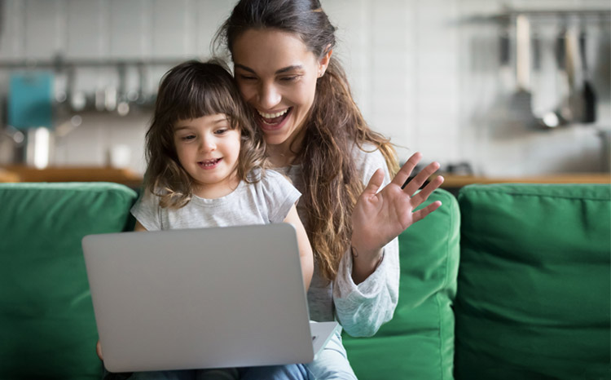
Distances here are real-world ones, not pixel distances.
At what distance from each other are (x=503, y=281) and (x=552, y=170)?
108 inches

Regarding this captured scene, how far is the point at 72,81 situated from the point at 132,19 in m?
0.54

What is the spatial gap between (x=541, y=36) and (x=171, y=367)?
3575mm

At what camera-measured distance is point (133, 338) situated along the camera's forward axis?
1.03 m

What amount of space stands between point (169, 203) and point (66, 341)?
0.44 m

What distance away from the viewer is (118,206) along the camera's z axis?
1.56 metres

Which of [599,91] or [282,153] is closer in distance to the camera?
[282,153]

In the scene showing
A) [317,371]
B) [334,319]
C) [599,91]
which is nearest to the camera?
[317,371]

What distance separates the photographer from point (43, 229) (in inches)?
60.6

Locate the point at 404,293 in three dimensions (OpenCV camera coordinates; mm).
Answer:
(225, 236, 1486)

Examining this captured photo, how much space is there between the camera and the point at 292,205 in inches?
51.6

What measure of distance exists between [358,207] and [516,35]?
3097 millimetres

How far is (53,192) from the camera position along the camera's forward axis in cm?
160

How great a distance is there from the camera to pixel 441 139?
401 cm

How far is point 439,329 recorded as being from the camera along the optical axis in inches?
58.6

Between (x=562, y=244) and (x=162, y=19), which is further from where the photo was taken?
(x=162, y=19)

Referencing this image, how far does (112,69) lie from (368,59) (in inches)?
63.6

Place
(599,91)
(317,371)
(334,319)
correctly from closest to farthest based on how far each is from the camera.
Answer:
(317,371) < (334,319) < (599,91)

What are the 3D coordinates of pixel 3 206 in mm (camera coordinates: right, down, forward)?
(-730, 40, 1581)

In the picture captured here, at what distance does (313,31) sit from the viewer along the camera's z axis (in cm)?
142

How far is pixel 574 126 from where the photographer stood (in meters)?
3.95

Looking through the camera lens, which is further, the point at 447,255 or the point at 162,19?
the point at 162,19

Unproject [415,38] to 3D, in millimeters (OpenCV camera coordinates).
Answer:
(678, -928, 4012)
